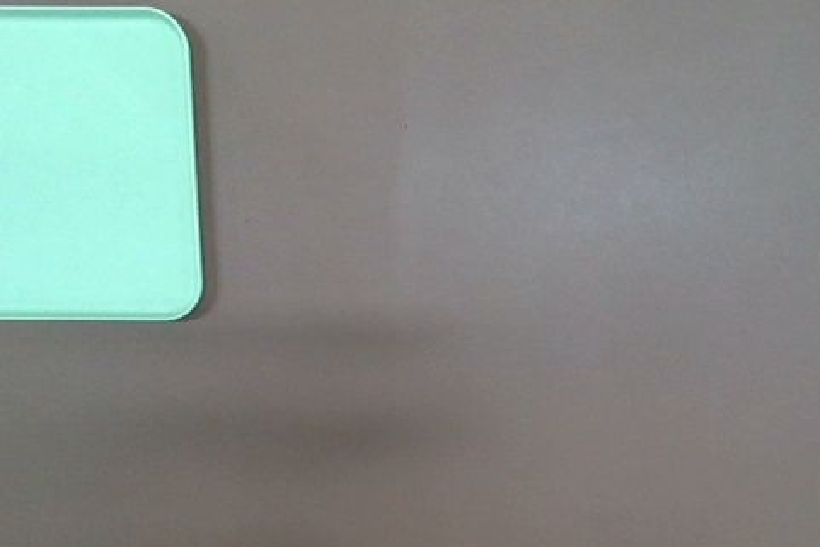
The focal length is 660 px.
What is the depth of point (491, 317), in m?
0.588
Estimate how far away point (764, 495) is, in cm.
60.8
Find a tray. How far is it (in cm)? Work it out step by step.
Location: (60, 190)
Opposite edges: (60, 7), (60, 317)
Size in the image = 317 - 7 = 310 px
True size ≈ 26.5 cm
Depth = focal length * true size / size in the image = 660 * 26.5 / 310 = 56.4 cm
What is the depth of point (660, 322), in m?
0.585
